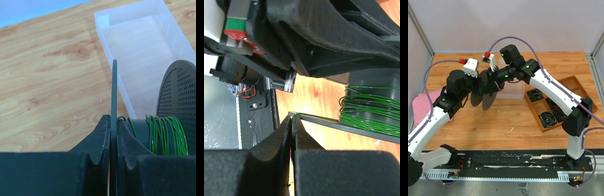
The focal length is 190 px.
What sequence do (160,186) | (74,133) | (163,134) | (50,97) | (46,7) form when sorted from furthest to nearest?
(46,7) → (50,97) → (74,133) → (163,134) → (160,186)

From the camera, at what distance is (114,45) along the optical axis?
0.48m

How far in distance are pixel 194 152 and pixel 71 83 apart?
0.34 meters

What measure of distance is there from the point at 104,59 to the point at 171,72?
283 mm

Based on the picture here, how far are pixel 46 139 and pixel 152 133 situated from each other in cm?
28.5

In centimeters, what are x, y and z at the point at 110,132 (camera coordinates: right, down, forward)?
(0.7, 2.0, 11.0)

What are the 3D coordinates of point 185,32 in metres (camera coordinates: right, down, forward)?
(0.226, -0.169, 0.482)

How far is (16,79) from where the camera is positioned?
46.3cm

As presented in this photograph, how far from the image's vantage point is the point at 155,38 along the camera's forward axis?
47.9cm

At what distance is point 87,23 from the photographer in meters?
0.52

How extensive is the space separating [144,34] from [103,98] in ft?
0.66

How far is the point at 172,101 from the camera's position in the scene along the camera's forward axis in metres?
0.19

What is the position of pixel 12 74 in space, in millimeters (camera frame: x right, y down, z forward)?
(-198, -54, 469)

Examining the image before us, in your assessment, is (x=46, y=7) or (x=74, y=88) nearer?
(x=74, y=88)

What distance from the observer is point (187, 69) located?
158mm

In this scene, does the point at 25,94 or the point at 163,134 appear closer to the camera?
the point at 163,134

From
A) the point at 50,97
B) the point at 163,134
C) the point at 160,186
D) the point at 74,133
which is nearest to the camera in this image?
the point at 160,186

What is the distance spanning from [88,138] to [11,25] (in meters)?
0.53

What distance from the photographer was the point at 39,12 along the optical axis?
0.54 meters

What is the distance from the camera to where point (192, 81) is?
150 mm

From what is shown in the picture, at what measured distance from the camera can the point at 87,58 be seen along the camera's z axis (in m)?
0.47

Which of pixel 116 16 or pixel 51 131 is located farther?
pixel 116 16

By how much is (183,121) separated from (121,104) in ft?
0.83
